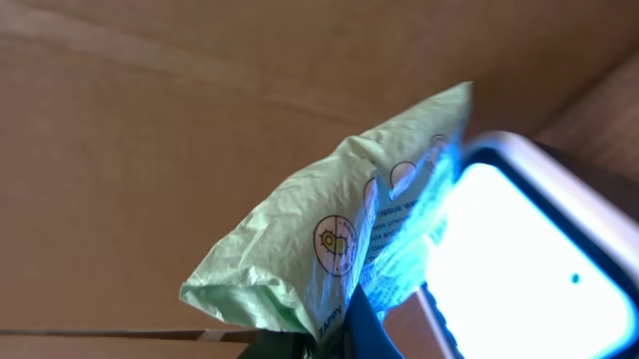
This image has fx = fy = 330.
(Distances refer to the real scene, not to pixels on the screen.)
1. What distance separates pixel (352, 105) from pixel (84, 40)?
0.133 m.
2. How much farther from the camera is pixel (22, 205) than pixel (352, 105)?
0.055 m.
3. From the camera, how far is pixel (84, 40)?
0.145 m.
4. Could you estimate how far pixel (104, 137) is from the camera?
0.191 m.
